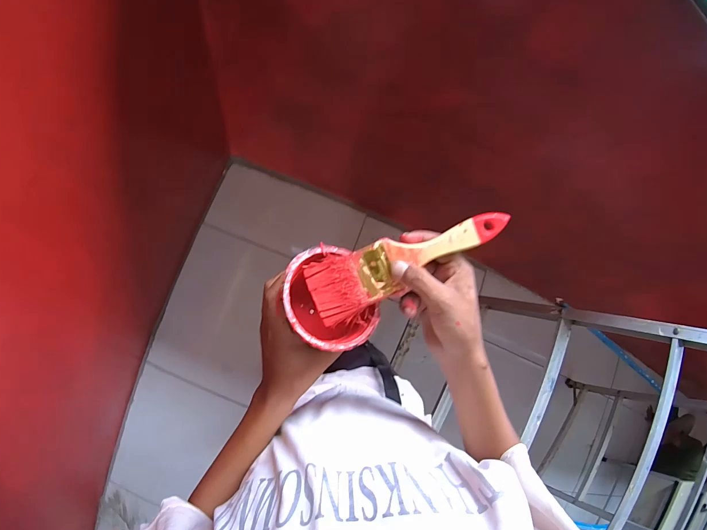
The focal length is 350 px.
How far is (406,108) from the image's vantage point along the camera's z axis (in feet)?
2.626

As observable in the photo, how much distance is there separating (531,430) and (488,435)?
0.437 meters

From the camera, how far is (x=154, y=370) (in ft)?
3.736

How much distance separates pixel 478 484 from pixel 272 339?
231 mm

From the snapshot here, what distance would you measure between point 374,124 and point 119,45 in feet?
2.111

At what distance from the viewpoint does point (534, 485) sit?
0.250 m

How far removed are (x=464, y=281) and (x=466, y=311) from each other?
0.093ft

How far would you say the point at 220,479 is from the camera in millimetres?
327

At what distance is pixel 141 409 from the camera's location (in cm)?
109.0

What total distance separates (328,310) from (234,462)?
210mm

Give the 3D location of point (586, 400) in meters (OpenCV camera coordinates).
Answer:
(1.157, 0.606, 1.337)

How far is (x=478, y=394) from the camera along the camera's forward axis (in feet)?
1.031

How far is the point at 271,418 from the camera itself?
13.37 inches

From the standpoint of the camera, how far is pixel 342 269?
30.8cm

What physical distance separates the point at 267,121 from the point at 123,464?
1407mm

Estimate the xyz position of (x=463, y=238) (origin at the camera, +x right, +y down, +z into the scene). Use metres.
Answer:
(0.100, -0.024, 0.307)

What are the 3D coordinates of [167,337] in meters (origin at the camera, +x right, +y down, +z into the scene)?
(-0.689, 0.270, 1.168)

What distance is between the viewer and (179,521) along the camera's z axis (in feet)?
0.820
